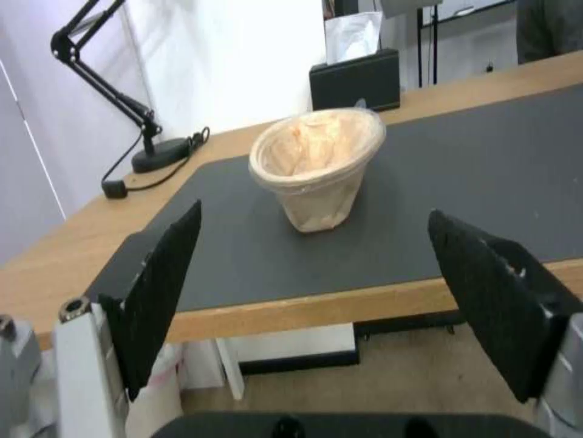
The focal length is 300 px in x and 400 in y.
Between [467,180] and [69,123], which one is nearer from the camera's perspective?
[467,180]

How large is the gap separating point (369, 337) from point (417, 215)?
99.8cm

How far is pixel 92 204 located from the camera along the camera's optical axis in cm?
58.1

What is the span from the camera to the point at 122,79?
0.818m

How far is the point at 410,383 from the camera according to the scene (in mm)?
1037

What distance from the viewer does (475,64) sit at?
2476 millimetres

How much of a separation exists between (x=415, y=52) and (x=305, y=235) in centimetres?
261.9

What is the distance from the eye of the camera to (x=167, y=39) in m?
0.799

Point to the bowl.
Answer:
[316, 164]

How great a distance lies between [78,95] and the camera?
84.9 centimetres

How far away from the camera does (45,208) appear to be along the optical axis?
935 mm

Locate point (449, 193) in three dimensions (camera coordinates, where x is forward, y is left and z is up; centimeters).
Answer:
(32.7, -17.5, 2.3)

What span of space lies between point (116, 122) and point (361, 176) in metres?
0.832

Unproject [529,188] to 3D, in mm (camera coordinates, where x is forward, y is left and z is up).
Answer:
(302, -246, 25)

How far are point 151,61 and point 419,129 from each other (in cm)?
72.2

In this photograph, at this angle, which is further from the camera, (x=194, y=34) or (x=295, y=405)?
(x=295, y=405)

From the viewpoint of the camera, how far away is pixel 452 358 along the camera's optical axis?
3.527ft

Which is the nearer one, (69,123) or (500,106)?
(500,106)
